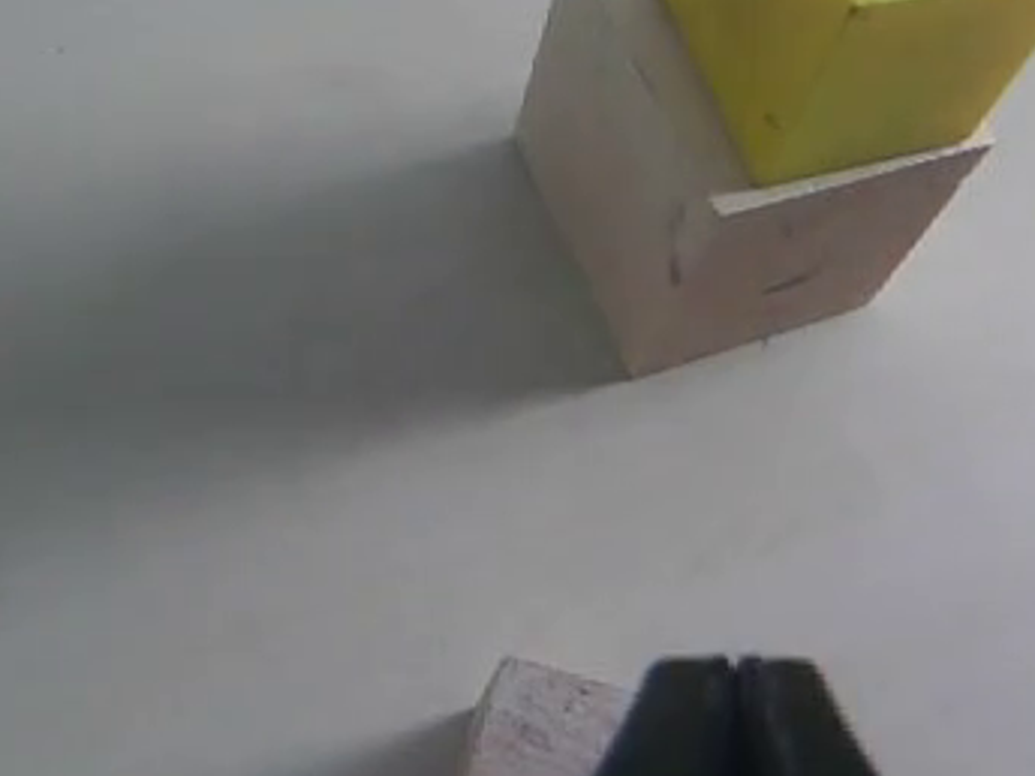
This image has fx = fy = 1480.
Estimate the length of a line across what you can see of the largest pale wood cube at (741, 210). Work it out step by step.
Actual span ≈ 10.9 cm
Endpoints: (529, 79), (875, 292)
Span in the image = sqrt((875 - 529)^2 + (292 - 79)^2) = 406 px
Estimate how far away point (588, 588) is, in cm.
35.9
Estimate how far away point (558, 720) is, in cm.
30.1
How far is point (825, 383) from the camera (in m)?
0.409
